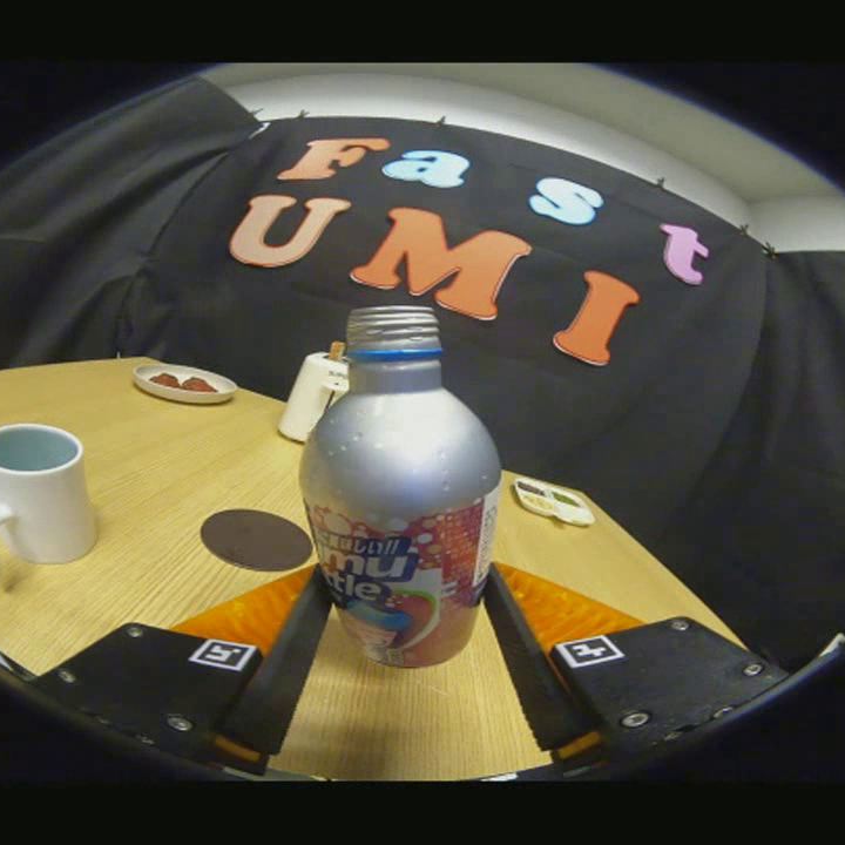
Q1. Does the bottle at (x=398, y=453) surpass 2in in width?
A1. Yes.

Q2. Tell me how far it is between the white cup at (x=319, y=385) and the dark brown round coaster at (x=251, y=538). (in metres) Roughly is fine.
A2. ~0.36m.

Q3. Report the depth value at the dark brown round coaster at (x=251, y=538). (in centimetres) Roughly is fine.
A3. ~33cm.

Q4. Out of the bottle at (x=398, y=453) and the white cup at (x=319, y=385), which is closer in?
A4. The bottle.

